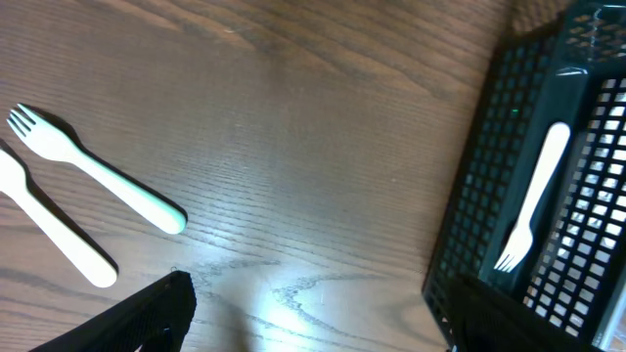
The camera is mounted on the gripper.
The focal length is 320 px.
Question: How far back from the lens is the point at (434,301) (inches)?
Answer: Close to 12 inches.

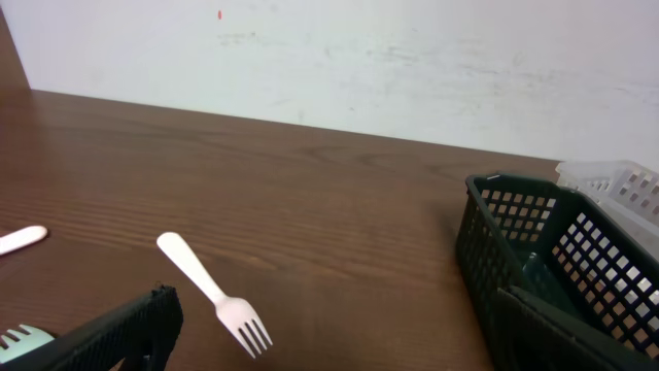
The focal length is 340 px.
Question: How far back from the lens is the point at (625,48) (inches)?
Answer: Close to 20 inches.

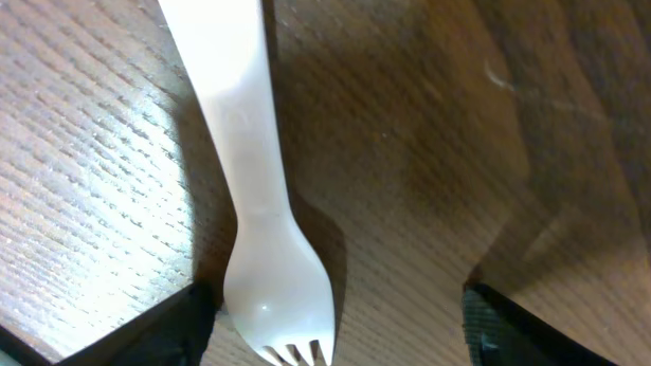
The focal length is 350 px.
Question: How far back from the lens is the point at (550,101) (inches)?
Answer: Close to 3 inches.

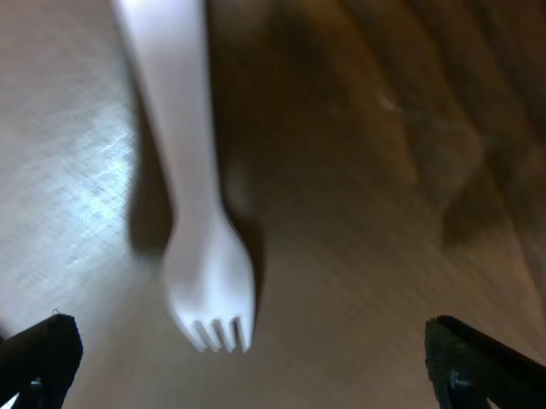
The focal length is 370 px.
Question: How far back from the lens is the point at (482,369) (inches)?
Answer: Close to 3 inches.

